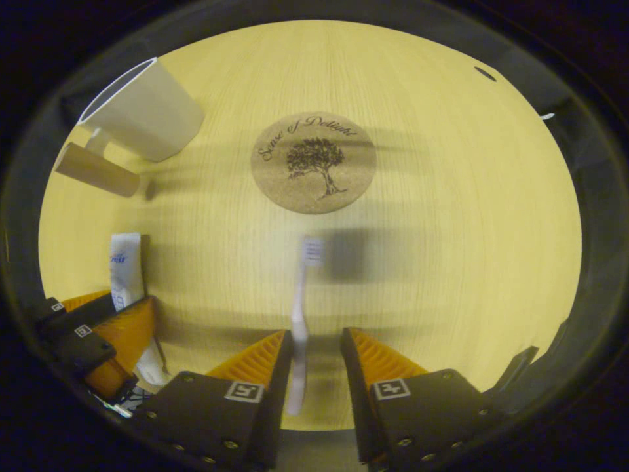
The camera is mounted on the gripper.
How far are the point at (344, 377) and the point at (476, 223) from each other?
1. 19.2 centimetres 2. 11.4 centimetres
1. 19.2 centimetres
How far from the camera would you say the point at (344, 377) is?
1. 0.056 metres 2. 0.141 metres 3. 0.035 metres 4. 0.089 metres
2. 0.141 metres
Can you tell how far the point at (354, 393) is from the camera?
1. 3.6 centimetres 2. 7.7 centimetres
2. 7.7 centimetres
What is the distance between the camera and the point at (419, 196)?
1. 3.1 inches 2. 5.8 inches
2. 5.8 inches
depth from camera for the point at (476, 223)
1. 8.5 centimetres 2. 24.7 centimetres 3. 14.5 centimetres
3. 14.5 centimetres
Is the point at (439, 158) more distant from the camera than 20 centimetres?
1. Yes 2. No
2. No
